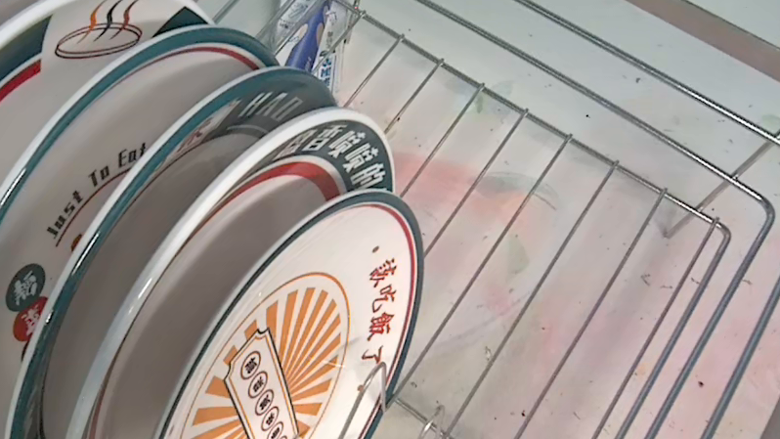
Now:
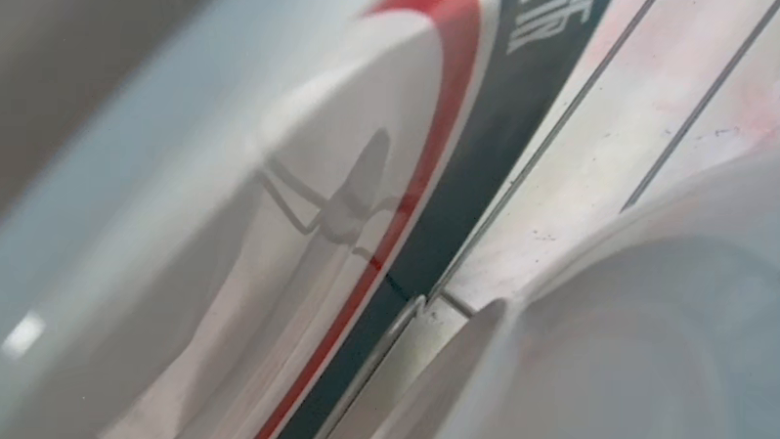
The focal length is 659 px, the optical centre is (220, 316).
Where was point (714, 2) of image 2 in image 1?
[470, 242]
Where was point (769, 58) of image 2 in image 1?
[500, 271]
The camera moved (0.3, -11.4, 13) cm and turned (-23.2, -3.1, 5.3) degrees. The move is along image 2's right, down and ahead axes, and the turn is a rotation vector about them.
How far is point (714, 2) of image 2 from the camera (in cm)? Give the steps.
In image 1: (470, 242)
Lens distortion: small, but non-square pixels can throw off triangulation
Estimated depth: about 21.0 cm
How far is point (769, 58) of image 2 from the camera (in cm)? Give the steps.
In image 1: (500, 271)
Lens distortion: small, but non-square pixels can throw off triangulation
Estimated depth: about 20.9 cm
